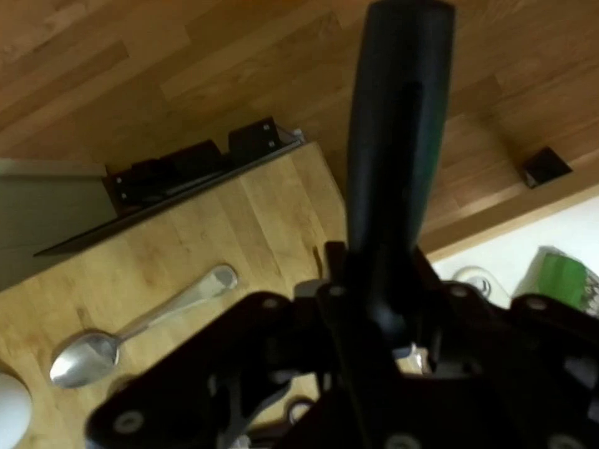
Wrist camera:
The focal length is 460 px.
Query: What's the z-distance of the handle near [400, 125] from the camera?
(a) 5in (b) 3in
Result: (a)
Query: Can you tell me whether point [151, 347] or point [241, 133] is closer to the camera?
(a) point [151, 347] (b) point [241, 133]
Result: (a)
Query: Point [201, 132] vs point [43, 168]: how much deeper into the scene is the first?
(a) 8in (b) 13in (c) 3in (d) 4in
Result: (a)
Query: Guess how far point [108, 360] is from the lens.
(a) 50in (b) 16in (c) 23in (d) 34in
Result: (b)
Query: Is point [546, 88] nearer to the camera than point [379, 286], or the other way round?
(a) point [546, 88] (b) point [379, 286]
Result: (b)
Query: Using depth, how far is point [108, 360] from the handle near [400, 125]?
(a) 9in (b) 22in (c) 14in
Result: (c)
